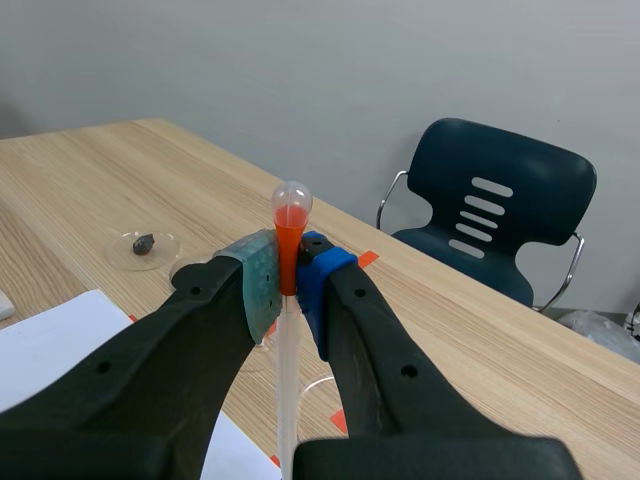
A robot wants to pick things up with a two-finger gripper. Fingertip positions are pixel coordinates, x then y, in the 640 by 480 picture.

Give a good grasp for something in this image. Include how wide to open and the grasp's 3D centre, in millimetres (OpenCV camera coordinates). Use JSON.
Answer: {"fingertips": [[126, 253], [162, 243]], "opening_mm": 46, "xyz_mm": [-238, 14, 513]}

